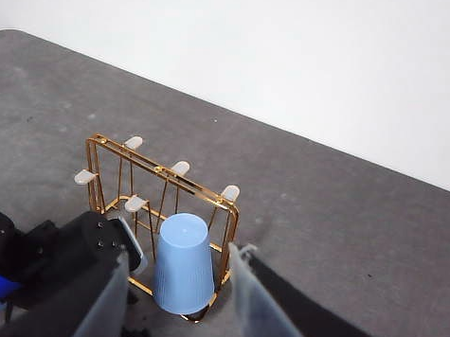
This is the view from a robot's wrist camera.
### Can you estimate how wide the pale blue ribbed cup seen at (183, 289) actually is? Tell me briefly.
2.6 inches

